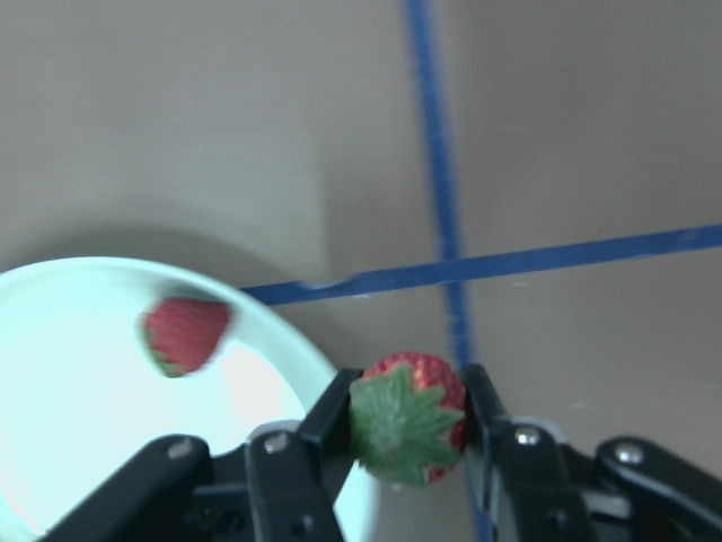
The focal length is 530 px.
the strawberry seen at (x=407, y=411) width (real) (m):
0.03
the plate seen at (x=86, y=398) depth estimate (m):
0.23
